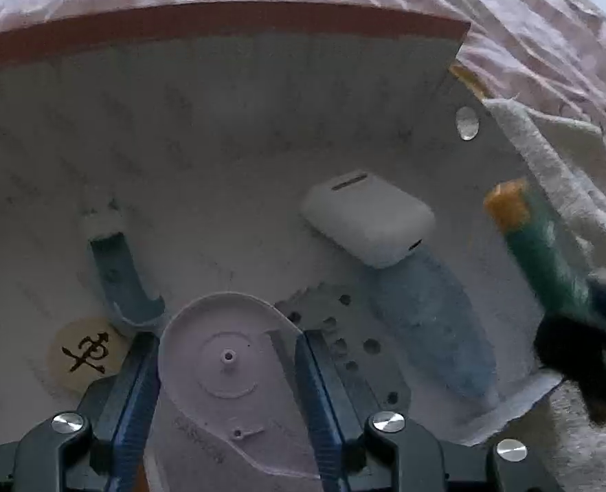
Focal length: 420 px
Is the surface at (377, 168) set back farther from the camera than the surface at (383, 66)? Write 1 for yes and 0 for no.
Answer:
1
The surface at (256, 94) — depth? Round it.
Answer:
approx. 18 cm
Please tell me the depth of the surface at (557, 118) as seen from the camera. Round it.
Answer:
approx. 34 cm
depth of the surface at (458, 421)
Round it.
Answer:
approx. 16 cm
